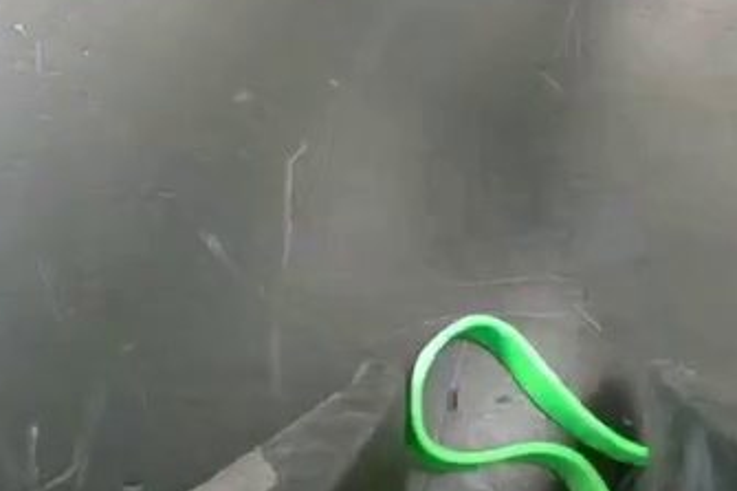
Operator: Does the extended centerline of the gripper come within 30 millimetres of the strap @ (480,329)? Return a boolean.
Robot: True
